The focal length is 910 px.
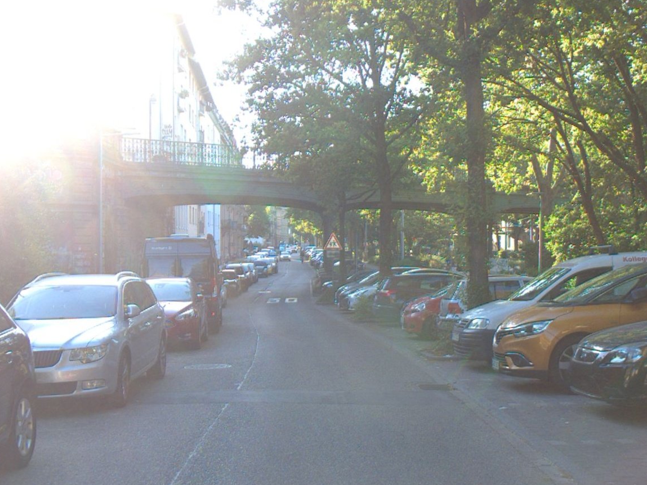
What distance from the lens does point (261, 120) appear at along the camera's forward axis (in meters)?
25.3

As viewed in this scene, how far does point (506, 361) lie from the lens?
12.1 meters

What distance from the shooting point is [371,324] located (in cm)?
2738

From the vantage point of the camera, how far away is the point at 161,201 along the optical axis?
53.2 meters

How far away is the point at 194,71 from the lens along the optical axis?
78916mm

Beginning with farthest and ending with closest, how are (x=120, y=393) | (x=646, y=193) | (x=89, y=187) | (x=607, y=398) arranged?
(x=89, y=187)
(x=646, y=193)
(x=120, y=393)
(x=607, y=398)

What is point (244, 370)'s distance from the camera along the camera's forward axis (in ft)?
46.3

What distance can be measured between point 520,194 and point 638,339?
53.9m

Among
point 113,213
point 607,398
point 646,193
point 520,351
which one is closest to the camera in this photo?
point 607,398

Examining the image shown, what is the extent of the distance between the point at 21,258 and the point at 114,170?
21.2 m

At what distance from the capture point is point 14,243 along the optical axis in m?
21.7

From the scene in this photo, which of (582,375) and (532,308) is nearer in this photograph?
(582,375)

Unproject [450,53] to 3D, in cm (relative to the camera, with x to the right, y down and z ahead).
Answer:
(234, -331, 1681)

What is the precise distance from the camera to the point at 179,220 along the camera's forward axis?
67.3m

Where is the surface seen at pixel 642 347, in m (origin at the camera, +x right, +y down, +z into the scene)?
(3.21, 1.00, 9.07)

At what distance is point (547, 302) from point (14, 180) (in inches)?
540

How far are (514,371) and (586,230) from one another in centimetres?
2989

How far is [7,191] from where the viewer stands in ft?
69.8

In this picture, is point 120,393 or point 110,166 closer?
point 120,393

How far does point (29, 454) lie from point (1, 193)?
1492 cm

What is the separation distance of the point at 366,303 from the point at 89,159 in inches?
632

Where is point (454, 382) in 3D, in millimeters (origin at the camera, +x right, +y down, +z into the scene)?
(1887, 1928, 13015)
